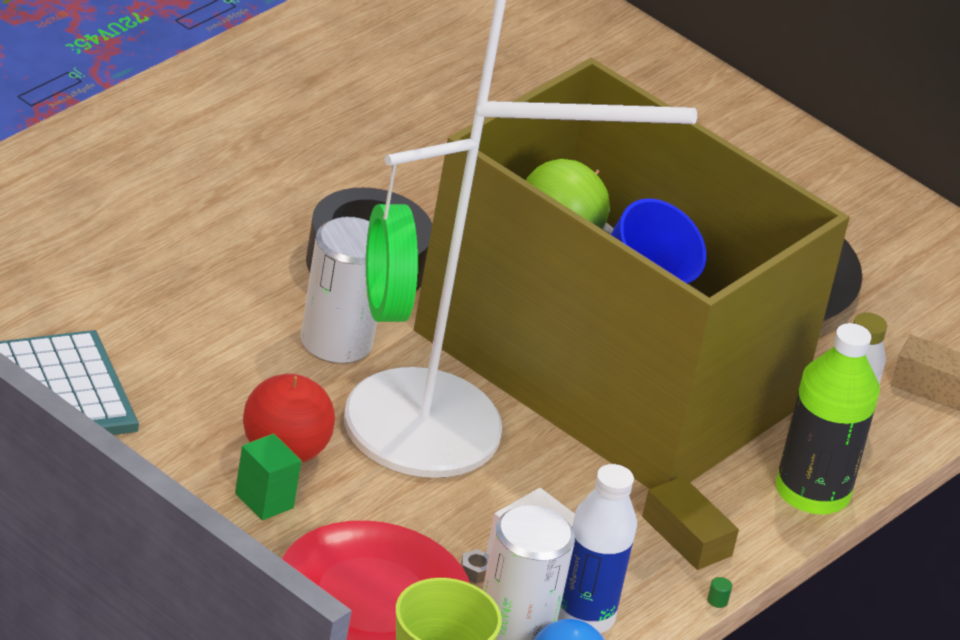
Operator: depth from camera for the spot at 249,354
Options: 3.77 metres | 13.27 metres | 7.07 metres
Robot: 3.77 metres
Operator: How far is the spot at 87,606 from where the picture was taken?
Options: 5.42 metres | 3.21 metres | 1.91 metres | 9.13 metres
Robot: 3.21 metres
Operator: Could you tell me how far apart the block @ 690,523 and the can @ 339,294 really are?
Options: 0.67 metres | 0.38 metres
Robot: 0.38 metres
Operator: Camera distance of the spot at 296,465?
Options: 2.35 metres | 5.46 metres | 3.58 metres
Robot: 3.58 metres
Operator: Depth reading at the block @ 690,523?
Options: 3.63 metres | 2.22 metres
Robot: 3.63 metres
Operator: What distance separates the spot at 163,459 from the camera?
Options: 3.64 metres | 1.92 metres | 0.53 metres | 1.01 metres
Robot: 3.64 metres
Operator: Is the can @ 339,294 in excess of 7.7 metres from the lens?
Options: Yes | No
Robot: No
